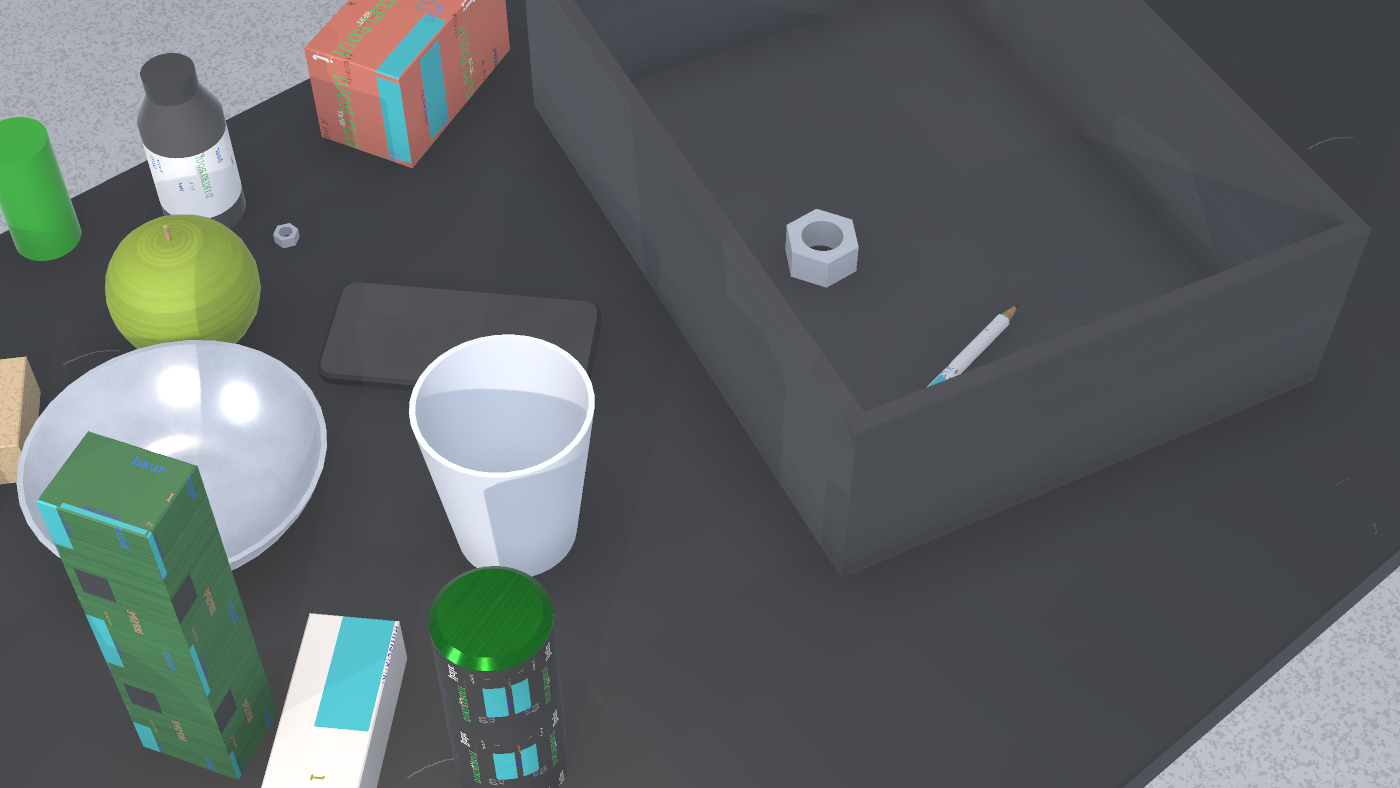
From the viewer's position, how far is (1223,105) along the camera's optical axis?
104.8 centimetres

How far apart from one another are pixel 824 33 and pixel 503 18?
20.9 cm

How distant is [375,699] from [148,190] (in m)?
0.42

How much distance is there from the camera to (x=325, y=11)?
8.615ft

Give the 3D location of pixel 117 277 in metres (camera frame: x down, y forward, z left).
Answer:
(-0.062, 1.037, 0.312)

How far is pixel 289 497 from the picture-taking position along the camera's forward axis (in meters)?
1.00

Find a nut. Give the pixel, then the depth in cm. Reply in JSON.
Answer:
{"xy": [823, 235], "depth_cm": 113.1}

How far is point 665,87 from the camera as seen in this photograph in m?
1.23

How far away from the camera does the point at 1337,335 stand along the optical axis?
109.7 centimetres

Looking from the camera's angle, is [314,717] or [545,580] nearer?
[314,717]

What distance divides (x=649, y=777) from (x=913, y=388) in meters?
0.28

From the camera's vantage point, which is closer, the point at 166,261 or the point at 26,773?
the point at 26,773

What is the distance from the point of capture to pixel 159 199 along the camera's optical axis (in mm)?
1139

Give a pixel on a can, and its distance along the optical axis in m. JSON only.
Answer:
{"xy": [500, 679], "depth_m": 0.810}

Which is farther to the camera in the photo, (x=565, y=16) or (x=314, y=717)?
(x=565, y=16)

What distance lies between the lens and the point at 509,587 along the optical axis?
826mm

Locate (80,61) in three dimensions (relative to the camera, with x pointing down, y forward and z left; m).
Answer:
(-0.440, 2.559, 0.820)

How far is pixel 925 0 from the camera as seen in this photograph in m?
1.28

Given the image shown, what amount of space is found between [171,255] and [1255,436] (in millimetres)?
592
